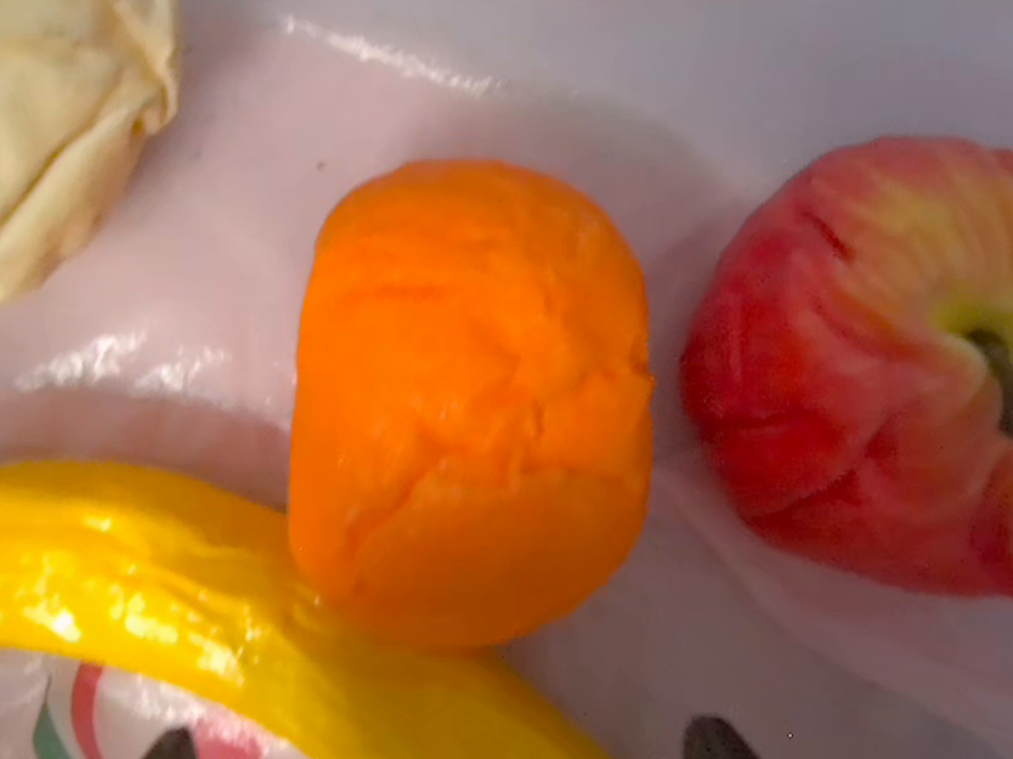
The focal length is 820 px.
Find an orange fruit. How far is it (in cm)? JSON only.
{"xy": [473, 449], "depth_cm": 10.8}
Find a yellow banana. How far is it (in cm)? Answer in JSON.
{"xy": [117, 565], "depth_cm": 13.3}
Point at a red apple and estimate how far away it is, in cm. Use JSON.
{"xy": [960, 363], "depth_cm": 11.3}
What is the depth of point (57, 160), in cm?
12.3
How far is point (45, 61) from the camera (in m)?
0.116
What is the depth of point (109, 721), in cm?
15.4
